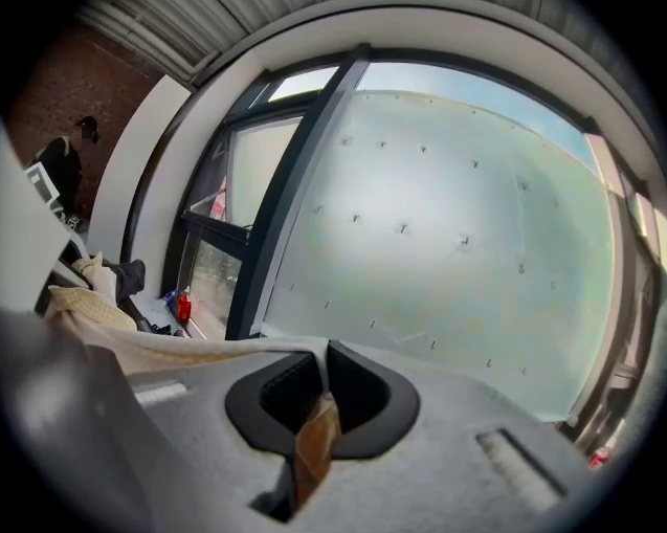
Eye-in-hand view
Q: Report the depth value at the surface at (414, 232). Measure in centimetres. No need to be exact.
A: 46 centimetres
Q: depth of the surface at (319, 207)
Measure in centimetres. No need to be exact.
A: 58 centimetres
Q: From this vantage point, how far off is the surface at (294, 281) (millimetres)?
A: 582 millimetres
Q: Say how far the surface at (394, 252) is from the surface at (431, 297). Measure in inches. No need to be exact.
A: 7 inches
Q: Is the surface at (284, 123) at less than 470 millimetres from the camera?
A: No
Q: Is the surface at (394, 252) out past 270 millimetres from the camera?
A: Yes
